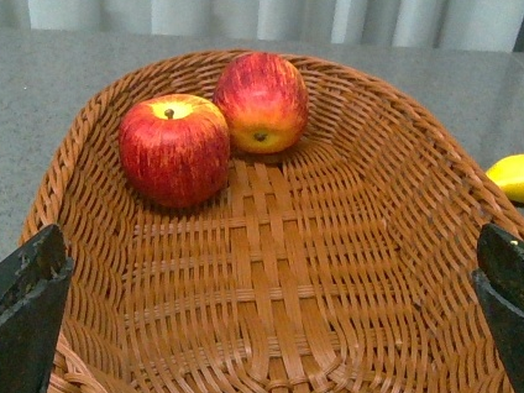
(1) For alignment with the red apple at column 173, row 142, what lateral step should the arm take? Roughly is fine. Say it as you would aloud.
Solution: left by four centimetres
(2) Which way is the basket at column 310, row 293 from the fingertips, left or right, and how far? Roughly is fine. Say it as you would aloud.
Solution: right by four centimetres
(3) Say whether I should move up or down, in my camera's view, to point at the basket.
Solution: down
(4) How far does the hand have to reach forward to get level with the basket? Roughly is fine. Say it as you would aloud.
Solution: eleven centimetres
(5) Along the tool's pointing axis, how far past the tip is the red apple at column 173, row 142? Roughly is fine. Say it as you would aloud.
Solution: seventeen centimetres
